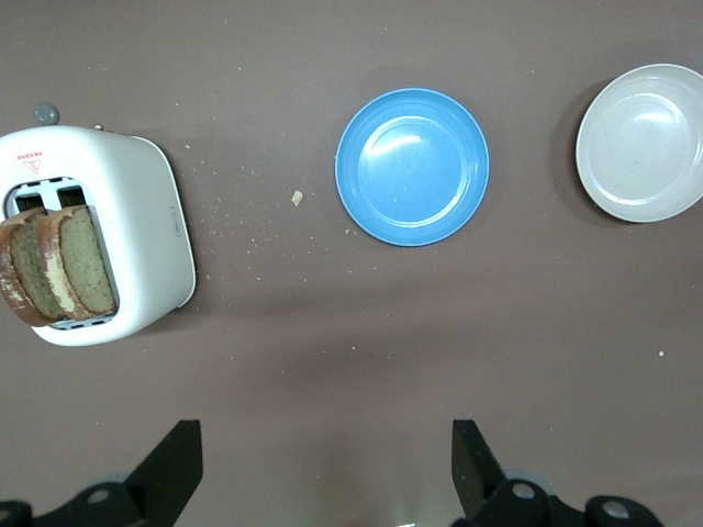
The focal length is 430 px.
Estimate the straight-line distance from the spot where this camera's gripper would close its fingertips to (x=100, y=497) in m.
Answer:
0.081

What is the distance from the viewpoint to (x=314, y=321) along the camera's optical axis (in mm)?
608

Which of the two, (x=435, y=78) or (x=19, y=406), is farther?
(x=19, y=406)

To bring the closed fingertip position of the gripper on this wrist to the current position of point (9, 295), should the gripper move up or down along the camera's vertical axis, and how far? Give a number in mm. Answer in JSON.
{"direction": "up", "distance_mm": 38}

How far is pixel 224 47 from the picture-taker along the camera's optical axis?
539mm

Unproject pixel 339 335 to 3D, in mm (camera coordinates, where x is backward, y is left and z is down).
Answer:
(-612, 22, 97)

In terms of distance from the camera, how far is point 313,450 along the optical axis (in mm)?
645

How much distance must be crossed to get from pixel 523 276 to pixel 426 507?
393mm

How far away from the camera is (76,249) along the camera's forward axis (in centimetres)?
38.9

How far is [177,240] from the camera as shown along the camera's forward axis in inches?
21.08

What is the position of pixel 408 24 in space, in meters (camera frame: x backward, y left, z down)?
(-0.538, -0.067, -0.310)

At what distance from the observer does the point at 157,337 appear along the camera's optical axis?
1.994 ft

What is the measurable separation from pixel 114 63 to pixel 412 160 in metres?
0.403

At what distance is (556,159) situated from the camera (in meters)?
0.569

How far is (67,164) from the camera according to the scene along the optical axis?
406 mm

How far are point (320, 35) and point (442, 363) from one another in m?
0.477

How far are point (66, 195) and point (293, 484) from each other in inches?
19.99

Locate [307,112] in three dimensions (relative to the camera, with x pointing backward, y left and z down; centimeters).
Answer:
(-55.5, 6.3, -20.3)

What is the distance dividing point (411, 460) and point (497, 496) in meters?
0.599

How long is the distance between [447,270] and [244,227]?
0.943ft

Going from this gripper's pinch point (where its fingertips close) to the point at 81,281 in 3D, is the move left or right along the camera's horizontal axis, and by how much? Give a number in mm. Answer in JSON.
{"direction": "left", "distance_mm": 242}

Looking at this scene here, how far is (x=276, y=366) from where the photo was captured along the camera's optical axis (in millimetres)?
619

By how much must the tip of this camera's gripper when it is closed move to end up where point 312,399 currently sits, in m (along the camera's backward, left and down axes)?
(-0.465, 0.053, 0.132)

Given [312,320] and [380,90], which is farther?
[312,320]
